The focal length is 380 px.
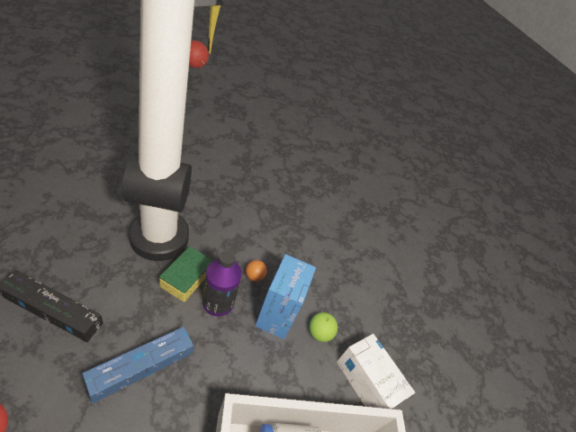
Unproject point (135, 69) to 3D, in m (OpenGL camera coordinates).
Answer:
(-0.546, 0.524, -1.366)

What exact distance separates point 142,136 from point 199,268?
305mm

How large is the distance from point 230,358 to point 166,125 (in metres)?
0.463

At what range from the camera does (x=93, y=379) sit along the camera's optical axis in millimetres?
644

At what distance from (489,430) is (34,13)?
1968 mm

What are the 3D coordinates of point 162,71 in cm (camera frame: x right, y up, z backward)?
(-20.1, 23.1, -61.0)

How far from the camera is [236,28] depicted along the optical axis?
179.4cm

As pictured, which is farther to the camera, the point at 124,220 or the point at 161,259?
the point at 124,220

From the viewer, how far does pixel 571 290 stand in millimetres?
1127

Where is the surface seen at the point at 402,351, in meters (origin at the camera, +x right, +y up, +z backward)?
(0.259, -0.306, -0.861)

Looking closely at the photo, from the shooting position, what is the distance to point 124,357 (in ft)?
2.226

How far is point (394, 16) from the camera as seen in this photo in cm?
247.2

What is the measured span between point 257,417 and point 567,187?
60.10 inches

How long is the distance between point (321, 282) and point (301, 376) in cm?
23.9

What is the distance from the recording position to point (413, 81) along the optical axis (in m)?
1.861

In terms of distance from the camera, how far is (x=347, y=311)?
897mm

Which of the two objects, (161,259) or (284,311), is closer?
(284,311)

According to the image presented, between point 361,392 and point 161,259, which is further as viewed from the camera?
point 161,259

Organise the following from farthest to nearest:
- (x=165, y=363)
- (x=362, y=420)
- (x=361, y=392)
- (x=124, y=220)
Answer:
(x=124, y=220)
(x=361, y=392)
(x=165, y=363)
(x=362, y=420)

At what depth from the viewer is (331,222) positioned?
3.548ft

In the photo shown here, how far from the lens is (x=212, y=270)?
730 millimetres

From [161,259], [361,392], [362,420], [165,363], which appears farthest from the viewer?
[161,259]

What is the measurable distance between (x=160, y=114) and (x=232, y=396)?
0.479m
